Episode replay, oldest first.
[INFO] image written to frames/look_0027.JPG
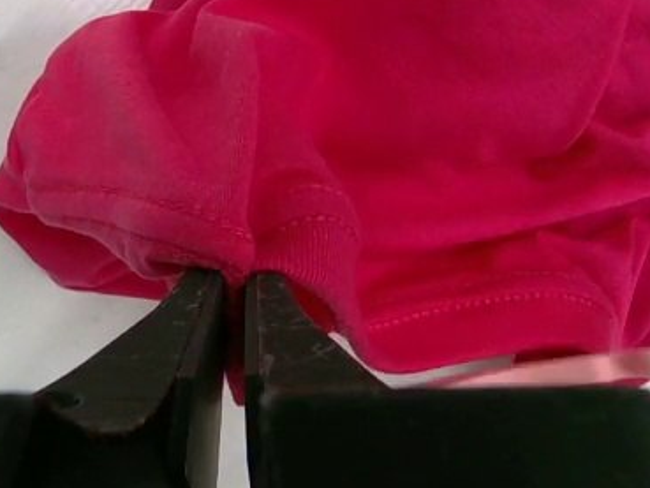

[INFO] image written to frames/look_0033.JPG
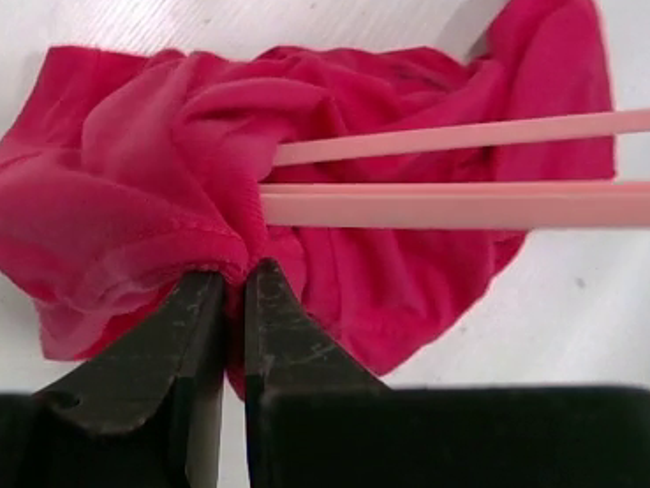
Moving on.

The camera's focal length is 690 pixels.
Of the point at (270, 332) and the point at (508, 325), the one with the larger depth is the point at (508, 325).
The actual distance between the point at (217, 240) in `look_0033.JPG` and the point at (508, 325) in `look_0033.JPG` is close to 29.3 cm.
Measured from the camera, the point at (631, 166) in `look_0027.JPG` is 20.0 cm away.
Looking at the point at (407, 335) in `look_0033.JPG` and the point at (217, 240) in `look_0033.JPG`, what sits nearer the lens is the point at (217, 240) in `look_0033.JPG`.
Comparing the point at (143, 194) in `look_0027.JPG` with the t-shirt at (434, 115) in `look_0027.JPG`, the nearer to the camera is the point at (143, 194) in `look_0027.JPG`.
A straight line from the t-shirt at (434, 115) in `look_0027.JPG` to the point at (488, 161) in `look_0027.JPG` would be 2.1 cm long.
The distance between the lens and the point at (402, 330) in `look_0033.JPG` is 33.3 cm.
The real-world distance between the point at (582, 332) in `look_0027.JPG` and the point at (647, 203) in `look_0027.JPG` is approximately 4.7 cm.
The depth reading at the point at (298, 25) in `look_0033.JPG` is 35.7 cm.
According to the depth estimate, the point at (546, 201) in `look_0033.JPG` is 13.6 cm from the camera.
